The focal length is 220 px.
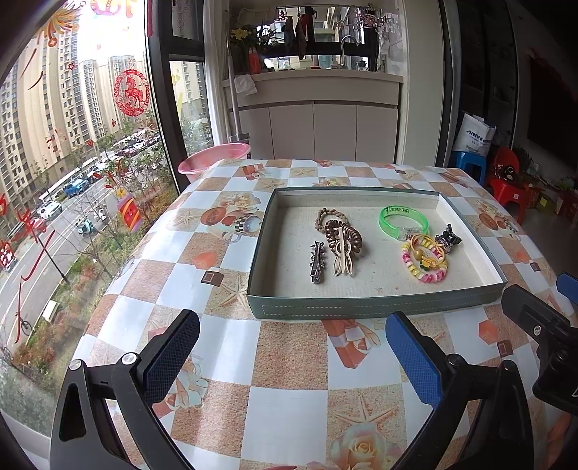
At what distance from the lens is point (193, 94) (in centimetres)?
111.0

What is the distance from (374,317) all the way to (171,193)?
1.25 m

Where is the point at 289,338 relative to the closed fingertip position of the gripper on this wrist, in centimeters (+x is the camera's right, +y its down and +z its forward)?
(-0.1, 4.8, 6.1)

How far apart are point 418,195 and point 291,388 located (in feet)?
1.11

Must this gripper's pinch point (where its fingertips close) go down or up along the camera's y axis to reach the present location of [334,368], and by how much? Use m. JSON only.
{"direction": "down", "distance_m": 0.066}

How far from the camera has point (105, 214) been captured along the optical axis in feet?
2.12

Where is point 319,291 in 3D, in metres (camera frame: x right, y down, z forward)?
(0.029, 0.045, 0.227)

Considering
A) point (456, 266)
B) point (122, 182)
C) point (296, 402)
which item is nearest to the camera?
point (296, 402)

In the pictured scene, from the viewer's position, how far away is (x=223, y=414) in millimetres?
136

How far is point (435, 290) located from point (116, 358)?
1.153 ft

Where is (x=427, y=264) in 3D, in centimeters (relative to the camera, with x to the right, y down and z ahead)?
(16.3, 2.0, 23.1)

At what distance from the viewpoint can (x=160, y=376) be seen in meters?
0.06

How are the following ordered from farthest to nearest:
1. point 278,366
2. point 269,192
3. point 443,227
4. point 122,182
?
point 122,182 > point 269,192 > point 443,227 > point 278,366

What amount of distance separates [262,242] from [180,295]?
0.374ft

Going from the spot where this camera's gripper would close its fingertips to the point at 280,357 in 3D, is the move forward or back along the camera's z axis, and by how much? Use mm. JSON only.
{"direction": "forward", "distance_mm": 46}

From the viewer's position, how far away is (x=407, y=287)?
8.53 inches

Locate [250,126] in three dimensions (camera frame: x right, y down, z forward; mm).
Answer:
(-278, -820, 1337)

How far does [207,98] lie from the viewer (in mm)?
1205

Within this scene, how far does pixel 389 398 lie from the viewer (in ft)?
0.45

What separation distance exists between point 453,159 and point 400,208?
148.7 centimetres

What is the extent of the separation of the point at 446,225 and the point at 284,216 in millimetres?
268

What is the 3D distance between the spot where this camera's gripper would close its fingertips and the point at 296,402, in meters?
0.09

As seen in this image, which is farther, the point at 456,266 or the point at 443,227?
the point at 443,227

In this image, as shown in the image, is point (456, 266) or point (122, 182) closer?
point (456, 266)

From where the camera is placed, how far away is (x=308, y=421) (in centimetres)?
13.1

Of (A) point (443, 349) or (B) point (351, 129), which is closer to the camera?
(A) point (443, 349)

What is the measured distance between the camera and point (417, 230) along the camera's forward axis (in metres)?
0.26
